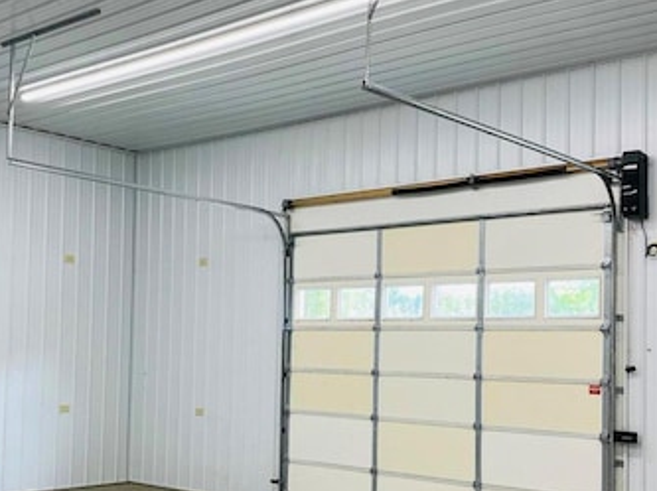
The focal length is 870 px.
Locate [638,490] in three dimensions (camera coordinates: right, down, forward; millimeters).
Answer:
(2264, 1794, 6389)

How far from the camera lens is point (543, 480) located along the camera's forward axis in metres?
6.83

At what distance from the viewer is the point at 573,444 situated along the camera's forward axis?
6724 mm

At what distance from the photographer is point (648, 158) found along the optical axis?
6630 millimetres

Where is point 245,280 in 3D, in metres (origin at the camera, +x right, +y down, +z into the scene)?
(-0.88, 0.38, 9.16)

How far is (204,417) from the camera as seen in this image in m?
9.28

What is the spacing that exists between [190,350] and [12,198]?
2.47m

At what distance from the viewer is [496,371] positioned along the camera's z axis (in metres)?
7.24

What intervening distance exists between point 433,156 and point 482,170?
0.53m

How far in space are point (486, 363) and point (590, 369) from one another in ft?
2.97

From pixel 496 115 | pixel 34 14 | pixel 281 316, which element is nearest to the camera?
pixel 34 14

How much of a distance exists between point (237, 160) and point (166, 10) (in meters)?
3.35

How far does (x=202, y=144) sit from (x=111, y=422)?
3.33 meters

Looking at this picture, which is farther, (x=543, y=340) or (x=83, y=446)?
(x=83, y=446)

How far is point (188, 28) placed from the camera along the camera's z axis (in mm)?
6449

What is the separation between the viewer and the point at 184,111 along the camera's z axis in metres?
8.54

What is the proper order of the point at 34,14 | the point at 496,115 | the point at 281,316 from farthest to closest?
the point at 281,316 > the point at 496,115 > the point at 34,14

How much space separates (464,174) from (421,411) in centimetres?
209

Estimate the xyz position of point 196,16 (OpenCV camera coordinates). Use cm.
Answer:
(-93, -160, 623)

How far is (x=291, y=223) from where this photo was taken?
883cm

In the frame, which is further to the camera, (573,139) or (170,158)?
(170,158)

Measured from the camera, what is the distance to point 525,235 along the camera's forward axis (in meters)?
7.20
